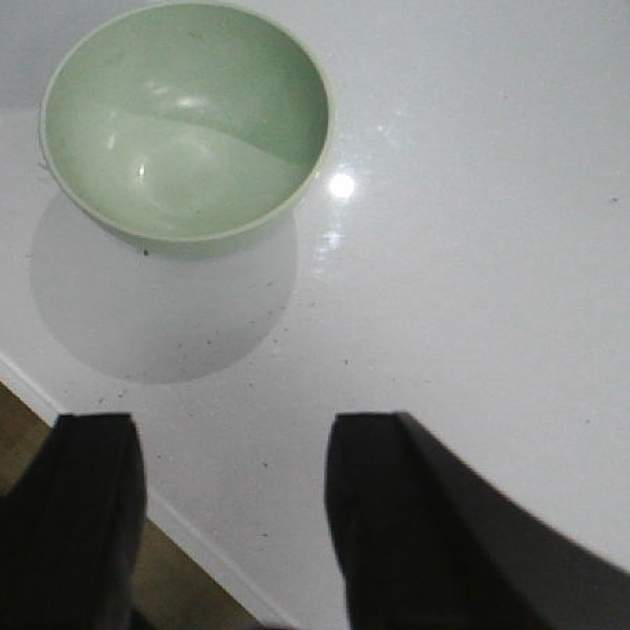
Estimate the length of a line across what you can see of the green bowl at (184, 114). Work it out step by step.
Physical size ≈ 12.8 cm
Edge pixels: (42, 121), (327, 121)
Size in pixels = 327 - 42 = 285 px
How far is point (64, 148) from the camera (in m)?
0.32
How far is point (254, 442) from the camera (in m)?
0.31
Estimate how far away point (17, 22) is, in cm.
41.6
